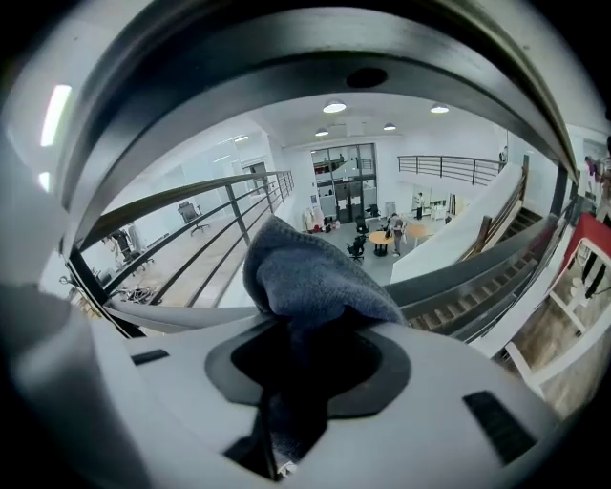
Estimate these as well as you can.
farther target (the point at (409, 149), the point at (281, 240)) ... The point at (409, 149).
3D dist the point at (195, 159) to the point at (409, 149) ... 9.37 meters.
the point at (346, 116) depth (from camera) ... 4.57 meters.
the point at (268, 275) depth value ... 0.10 meters.
